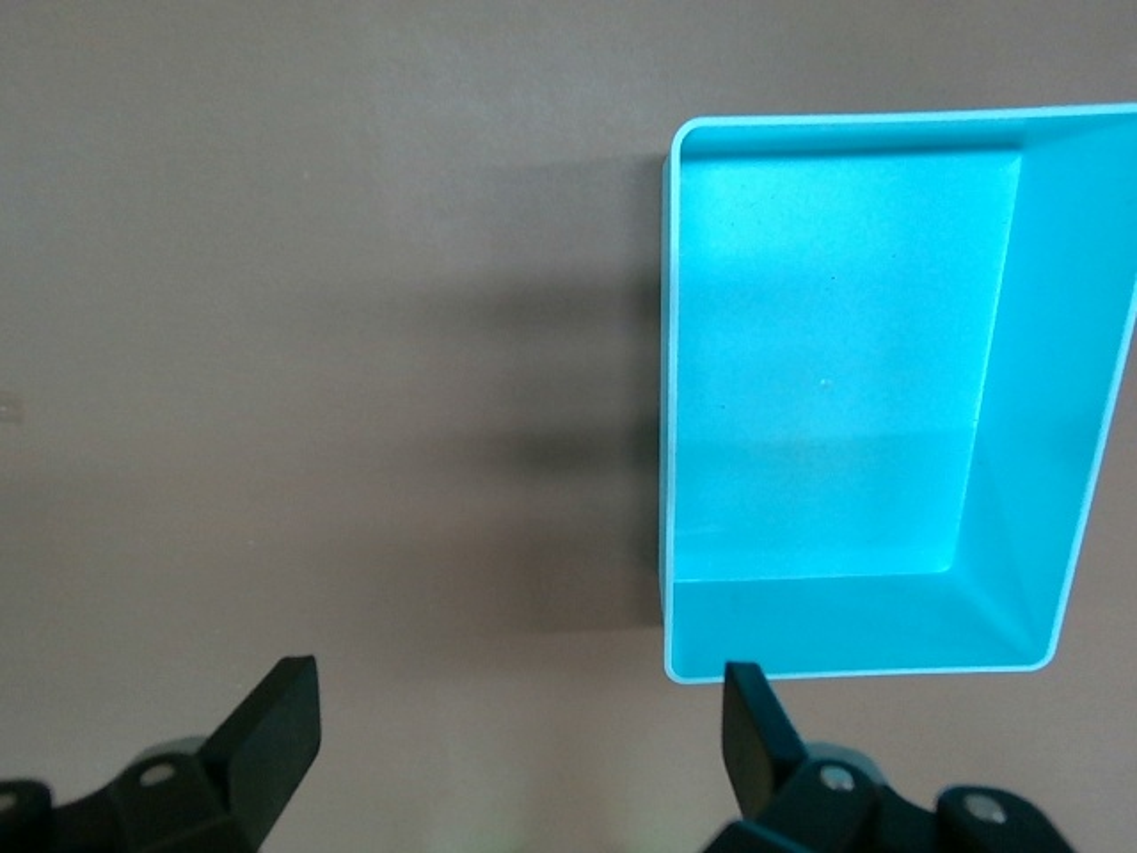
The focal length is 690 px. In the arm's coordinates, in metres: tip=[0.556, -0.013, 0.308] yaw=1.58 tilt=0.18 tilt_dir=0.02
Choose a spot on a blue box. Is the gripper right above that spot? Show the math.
Blue box: at (898, 292)
Where the gripper would land: (550, 381)
Error right in the picture ≈ 0.228 m
Error up in the picture ≈ 0.057 m
Picture right, in the arm's axes = (cos(yaw), sin(yaw)) = (cos(1.58), sin(1.58)) = (-0.009, 1.000)
Picture up, in the arm's axes = (-sin(yaw), cos(yaw)) = (-1.000, -0.009)
Move = error right * picture right + error up * picture up = 0.228 * (-0.009, 1.000) + 0.057 * (-1.000, -0.009) = (-0.059, 0.227) m
Goal = tip + move = (0.556, -0.013) + (-0.059, 0.227) = (0.497, 0.214) m
Length of the move = sqrt((-0.059)^2 + 0.227^2) = 0.235 m
Lined up (within 0.02 m)? 0.235 >= 0.02, so no
